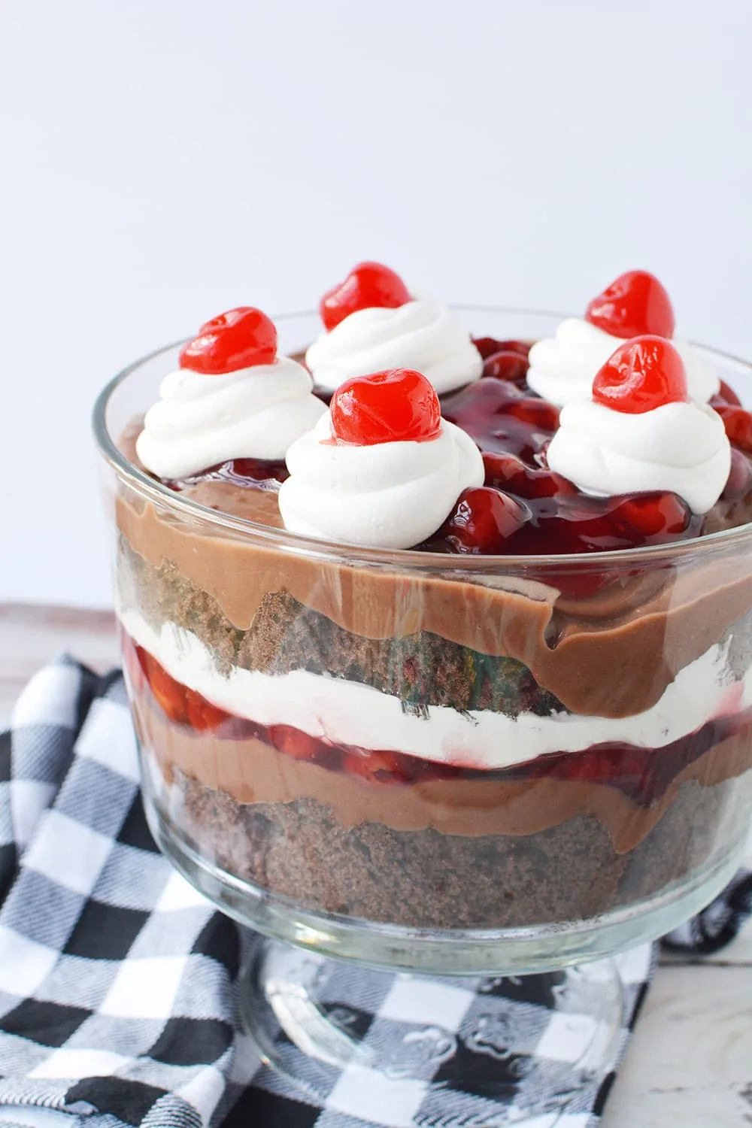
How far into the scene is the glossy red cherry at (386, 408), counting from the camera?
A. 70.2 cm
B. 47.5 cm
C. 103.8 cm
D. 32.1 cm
B.
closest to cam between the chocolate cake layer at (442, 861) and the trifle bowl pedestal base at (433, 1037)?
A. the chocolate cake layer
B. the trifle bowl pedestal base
A.
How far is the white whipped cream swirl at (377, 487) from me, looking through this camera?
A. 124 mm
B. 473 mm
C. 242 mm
B.
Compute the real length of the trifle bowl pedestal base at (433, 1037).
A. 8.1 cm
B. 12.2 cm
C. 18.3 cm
B.
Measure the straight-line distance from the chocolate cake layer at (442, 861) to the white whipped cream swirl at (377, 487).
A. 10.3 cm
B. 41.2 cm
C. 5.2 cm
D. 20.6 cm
A.
